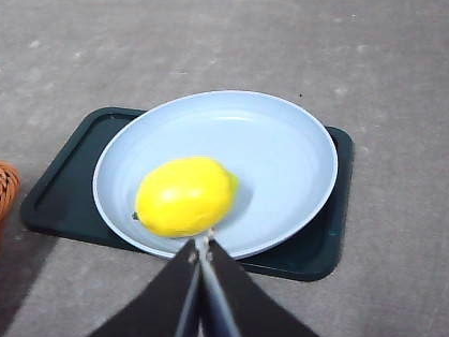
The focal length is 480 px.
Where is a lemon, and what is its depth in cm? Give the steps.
Position in the image: (186, 194)
Opposite edges: (136, 196), (234, 196)
Span in the image = 234 - 136 = 98 px
Real span ~ 7.1 cm
Distance from the camera = focal length * real span / span in the image = 480 * 7.1 / 98 = 34.8 cm
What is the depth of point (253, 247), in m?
0.334
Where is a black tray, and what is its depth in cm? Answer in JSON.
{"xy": [58, 207], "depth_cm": 41.7}
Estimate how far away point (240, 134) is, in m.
0.444
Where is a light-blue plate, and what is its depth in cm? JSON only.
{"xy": [280, 151], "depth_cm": 41.9}
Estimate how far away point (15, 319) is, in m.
0.347
